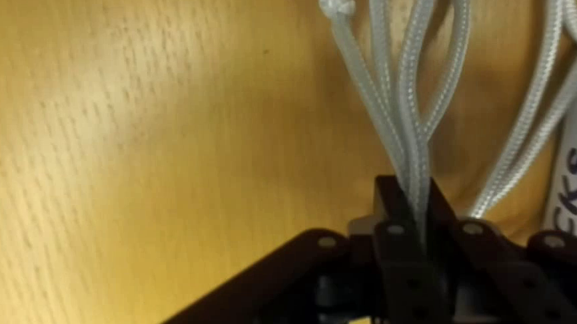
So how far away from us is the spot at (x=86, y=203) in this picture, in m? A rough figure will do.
0.21 meters.

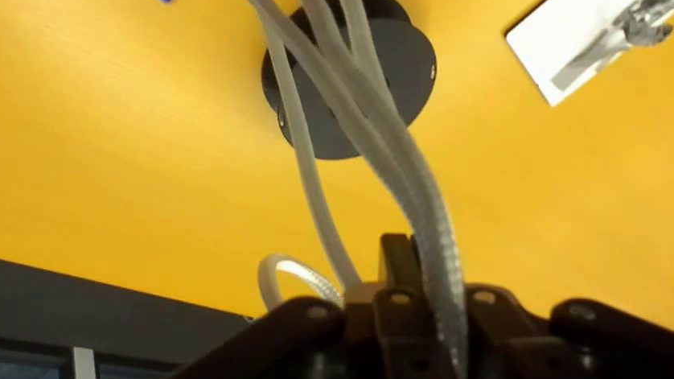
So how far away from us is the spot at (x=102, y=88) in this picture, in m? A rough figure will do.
0.64 meters.

